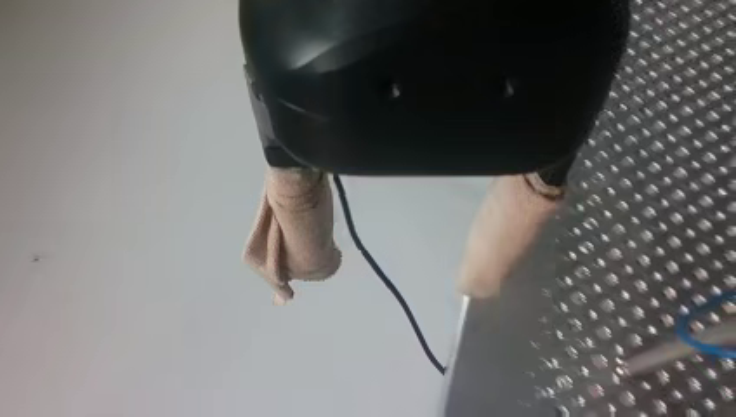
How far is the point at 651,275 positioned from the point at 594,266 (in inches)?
1.56

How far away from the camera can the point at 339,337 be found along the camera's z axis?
37.5 centimetres

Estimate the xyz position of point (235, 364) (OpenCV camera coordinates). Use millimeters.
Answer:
(-98, 98, 373)

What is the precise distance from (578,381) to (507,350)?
0.162 feet

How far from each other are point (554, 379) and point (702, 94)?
0.271 m

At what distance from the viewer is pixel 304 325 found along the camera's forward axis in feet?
1.245

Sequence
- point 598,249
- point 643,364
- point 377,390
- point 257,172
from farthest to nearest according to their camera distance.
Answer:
point 257,172
point 598,249
point 377,390
point 643,364

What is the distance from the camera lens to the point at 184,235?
427 mm

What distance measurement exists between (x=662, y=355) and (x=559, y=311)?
78 mm

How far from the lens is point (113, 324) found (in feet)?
1.305

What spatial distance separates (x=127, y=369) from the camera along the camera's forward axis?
1.254 feet

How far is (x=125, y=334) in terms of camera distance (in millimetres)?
394

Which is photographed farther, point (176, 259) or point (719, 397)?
point (176, 259)

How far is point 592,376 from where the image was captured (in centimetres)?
35.5

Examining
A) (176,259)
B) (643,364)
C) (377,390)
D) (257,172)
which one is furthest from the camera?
(257,172)

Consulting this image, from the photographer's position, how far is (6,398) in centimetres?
38.0

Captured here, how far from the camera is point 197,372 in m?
0.375

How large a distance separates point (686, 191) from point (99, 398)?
0.457 metres

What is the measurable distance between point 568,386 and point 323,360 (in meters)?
0.166

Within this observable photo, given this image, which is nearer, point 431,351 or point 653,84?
point 431,351

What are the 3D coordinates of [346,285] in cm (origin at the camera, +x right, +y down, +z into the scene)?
(-2.1, 4.5, 39.0)

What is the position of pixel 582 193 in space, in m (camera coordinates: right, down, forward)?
(0.160, -0.024, 0.406)

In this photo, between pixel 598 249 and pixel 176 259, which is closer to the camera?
pixel 598 249
